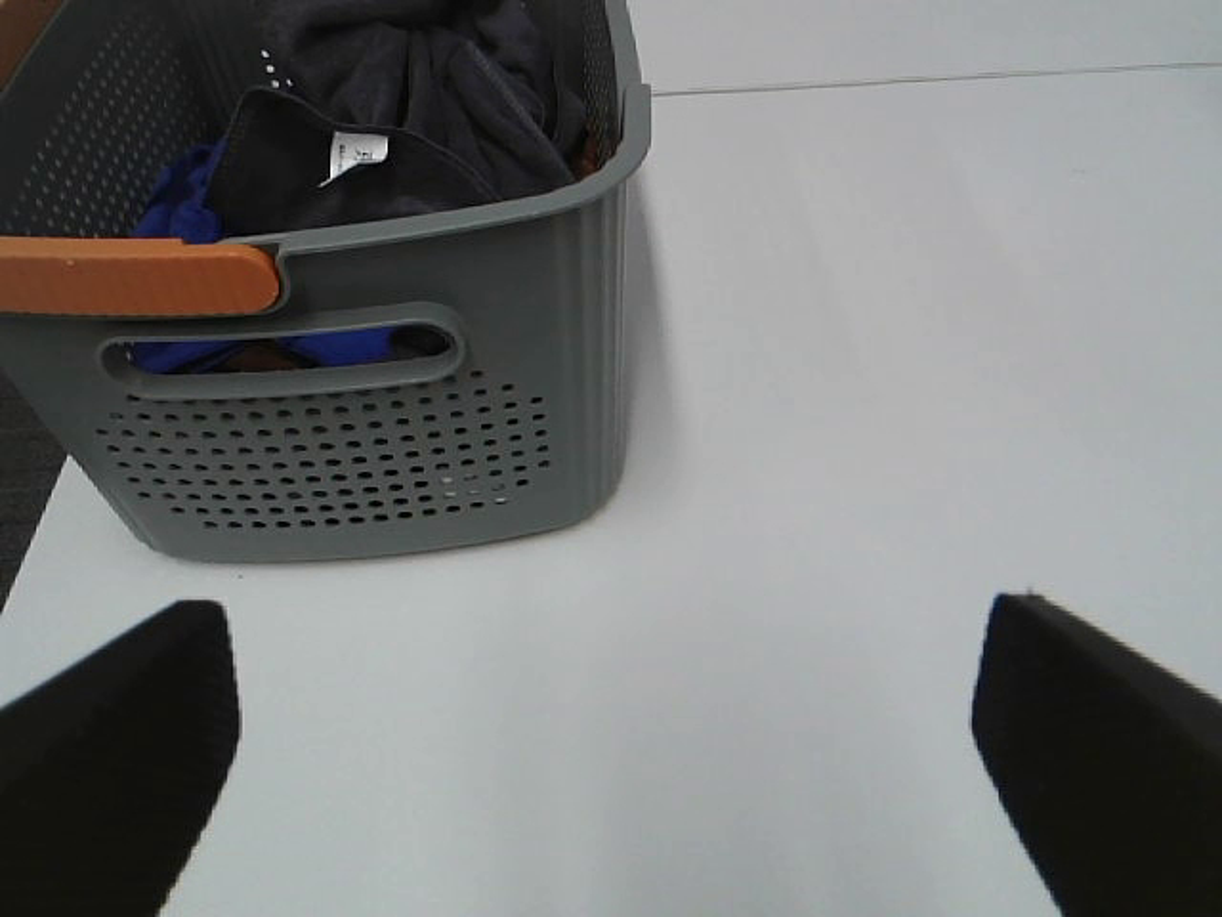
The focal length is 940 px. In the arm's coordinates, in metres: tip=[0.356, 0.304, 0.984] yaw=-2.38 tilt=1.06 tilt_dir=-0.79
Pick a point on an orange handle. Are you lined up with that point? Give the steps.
Orange handle: pixel (144, 277)
Where the gripper would land if lowered vertically: below the image
Gap right in the image ≈ -0.137 m
Gap up in the image ≈ 0.159 m
Image right, in the arm's axes = (cos(yaw), sin(yaw)) = (cos(-2.38), sin(-2.38)) = (-0.724, -0.690)
Image up, in the arm's axes = (-sin(yaw), cos(yaw)) = (0.690, -0.724)
Move = gap right × image right + gap up × image up = -0.137 × (-0.724, -0.690) + 0.159 × (0.690, -0.724) = (0.209, -0.021) m
Target = tip + move = (0.356, 0.304) + (0.209, -0.021) = (0.565, 0.283) m
Distance to move = √(0.209² + (-0.021)²) = 0.210 m
Lined up (within 0.02 m)? 0.210 ≥ 0.02, so no
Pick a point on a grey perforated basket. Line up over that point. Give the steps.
Grey perforated basket: pixel (365, 430)
Where the gripper would land if lowered vertically: below the image
Gap right in the image ≈ -0.093 m
Gap up in the image ≈ 0.172 m
Image right, in the arm's axes = (cos(yaw), sin(yaw)) = (cos(-2.38), sin(-2.38)) = (-0.724, -0.690)
Image up, in the arm's axes = (-sin(yaw), cos(yaw)) = (0.690, -0.724)
Move = gap right × image right + gap up × image up = -0.093 × (-0.724, -0.690) + 0.172 × (0.690, -0.724) = (0.186, -0.060) m
Target = tip + move = (0.356, 0.304) + (0.186, -0.060) = (0.542, 0.244) m
Distance to move = √(0.186² + (-0.060)²) = 0.195 m
Lined up before the move (within 0.02 m)? 0.195 ≥ 0.02, so no
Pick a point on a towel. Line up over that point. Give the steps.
Towel: pixel (430, 106)
Where the gripper would land if lowered vertically: below the image
Gap right in the image ≈ -0.097 m
Gap up in the image ≈ 0.402 m
Image right, in the arm's axes = (cos(yaw), sin(yaw)) = (cos(-2.38), sin(-2.38)) = (-0.724, -0.690)
Image up, in the arm's axes = (-sin(yaw), cos(yaw)) = (0.690, -0.724)
Move = gap right × image right + gap up × image up = -0.097 × (-0.724, -0.690) + 0.402 × (0.690, -0.724) = (0.348, -0.224) m
Target = tip + move = (0.356, 0.304) + (0.348, -0.224) = (0.704, 0.080) m
Distance to move = √(0.348² + (-0.224)²) = 0.414 m
Lined up before the move (within 0.02 m)? 0.414 ≥ 0.02, so no
